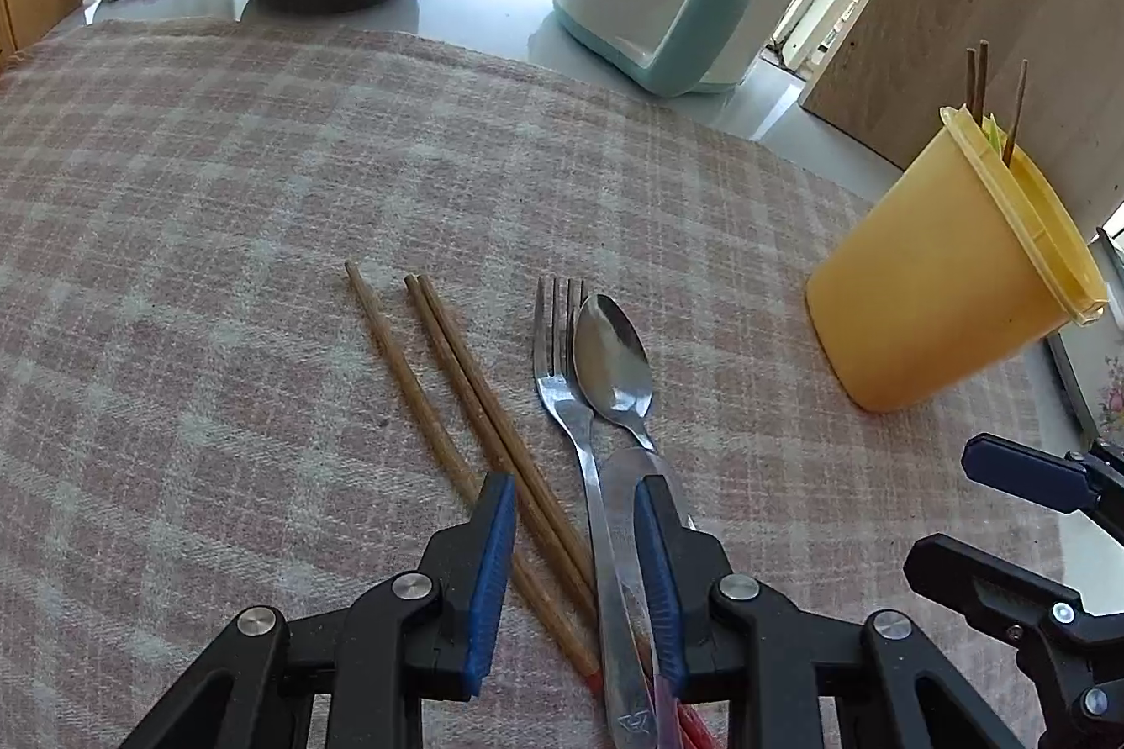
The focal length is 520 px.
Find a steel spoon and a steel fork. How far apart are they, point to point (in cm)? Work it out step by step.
Steel spoon: at (616, 366), depth ≈ 20.0 cm
Steel fork: at (560, 374), depth ≈ 20.1 cm
Difference in the image plane ≈ 2.2 cm
Depth difference = 20.1 - 20.0 = 0.1 cm
Straight-line distance = sqrt(difference in the image plane^2 + depth difference^2) = sqrt(2.2^2 + 0.1^2) = 2.2 cm
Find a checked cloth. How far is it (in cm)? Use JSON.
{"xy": [190, 248], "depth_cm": 17.1}
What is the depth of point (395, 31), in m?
0.280
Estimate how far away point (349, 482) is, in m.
0.158
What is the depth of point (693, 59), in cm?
26.5
